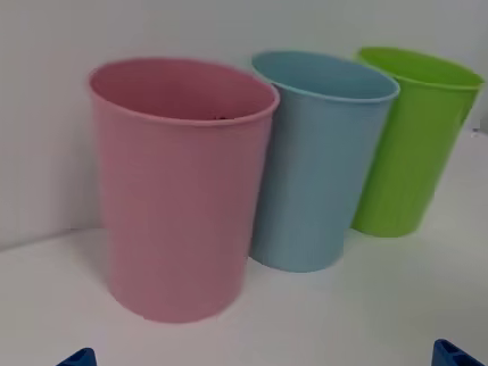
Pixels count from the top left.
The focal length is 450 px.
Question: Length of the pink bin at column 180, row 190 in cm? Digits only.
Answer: 26.5

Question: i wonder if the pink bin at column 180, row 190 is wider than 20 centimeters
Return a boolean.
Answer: false

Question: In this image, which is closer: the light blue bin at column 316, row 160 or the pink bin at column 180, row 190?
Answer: pink bin

